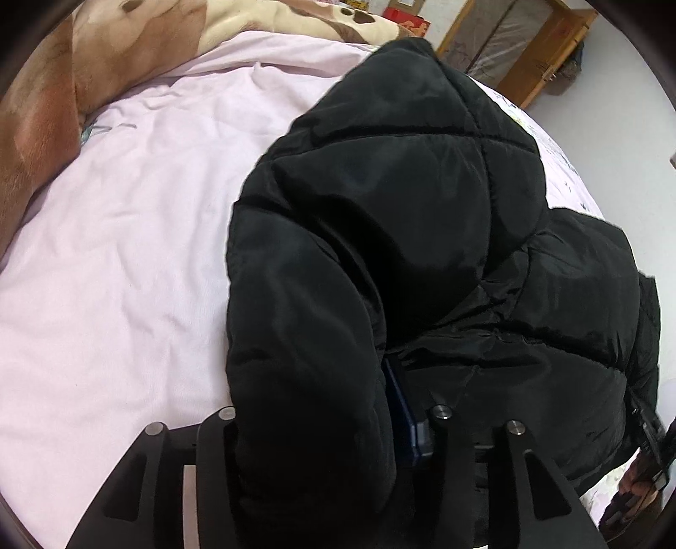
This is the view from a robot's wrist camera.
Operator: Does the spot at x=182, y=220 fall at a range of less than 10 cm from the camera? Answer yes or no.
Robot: No.
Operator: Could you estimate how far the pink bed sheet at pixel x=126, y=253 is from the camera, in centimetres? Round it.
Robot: 18 cm.
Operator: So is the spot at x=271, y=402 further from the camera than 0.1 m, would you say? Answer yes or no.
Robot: No.
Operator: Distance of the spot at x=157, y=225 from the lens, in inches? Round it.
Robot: 8 in.
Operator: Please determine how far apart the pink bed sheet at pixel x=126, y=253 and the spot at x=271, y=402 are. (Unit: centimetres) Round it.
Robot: 23 cm.
